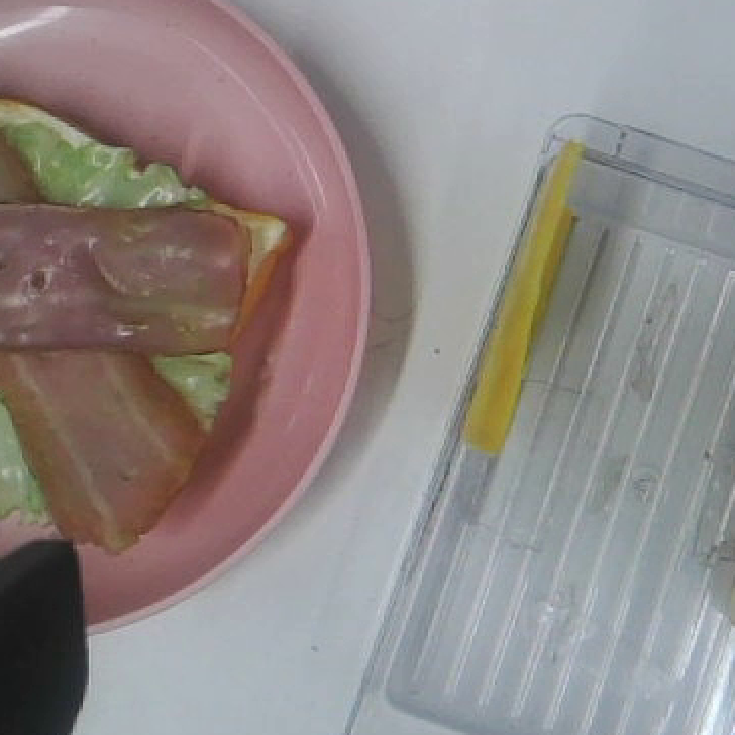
With image rows numbered from the top starting at zero, is the row number of the sandwich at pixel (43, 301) larger than that of the bacon strip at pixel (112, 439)?
no
Suppose the pink plate at pixel (89, 31) gets bumped rightward in the photo. Does that move it toward the centre?
yes
Which edge of the sandwich, left or right as the camera sees it, should a person grab to hold it at the end farthest from the gripper?
left
